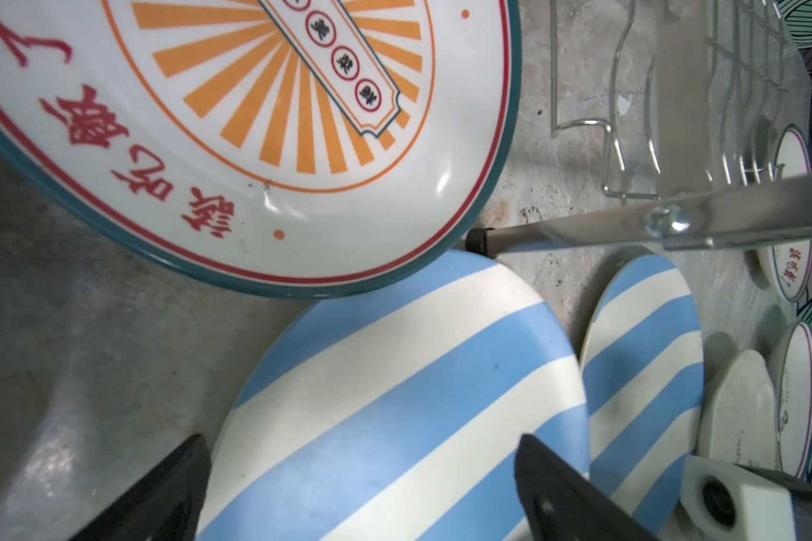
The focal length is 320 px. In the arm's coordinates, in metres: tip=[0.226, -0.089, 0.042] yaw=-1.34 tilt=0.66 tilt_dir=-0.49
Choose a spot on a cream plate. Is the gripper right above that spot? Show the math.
Cream plate: pixel (268, 125)
Spot straight below the gripper: (323, 411)
Gap right in the picture: about -0.020 m
Gap up in the picture: about 0.097 m
Picture right, in the arm's axes = (cos(yaw), sin(yaw)) = (cos(-1.34), sin(-1.34)) = (0.229, -0.973)
Picture up, in the arm's axes = (-sin(yaw), cos(yaw)) = (0.973, 0.229)
Move = gap right * picture right + gap up * picture up = -0.020 * (0.229, -0.973) + 0.097 * (0.973, 0.229) = (0.090, 0.042) m
Goal = tip + move = (0.226, -0.089) + (0.090, 0.042) = (0.316, -0.047) m
Length of the move = sqrt(0.090^2 + 0.042^2) = 0.099 m
Lined up (within 0.02 m)? 0.099 >= 0.02, so no
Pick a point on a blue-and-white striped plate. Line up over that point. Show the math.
Blue-and-white striped plate: pixel (388, 405)
Spot straight below the gripper: (323, 411)
Gap right in the picture: about 0.028 m
Gap up in the picture: about -0.003 m
Picture right, in the arm's axes = (cos(yaw), sin(yaw)) = (cos(-1.34), sin(-1.34)) = (0.229, -0.973)
Picture up, in the arm's axes = (-sin(yaw), cos(yaw)) = (0.973, 0.229)
Move = gap right * picture right + gap up * picture up = 0.028 * (0.229, -0.973) + (-0.003) * (0.973, 0.229) = (0.003, -0.028) m
Goal = tip + move = (0.226, -0.089) + (0.003, -0.028) = (0.229, -0.117) m
Length of the move = sqrt(0.003^2 + (-0.028)^2) = 0.028 m
Already lined up (within 0.02 m)? 0.028 >= 0.02, so no
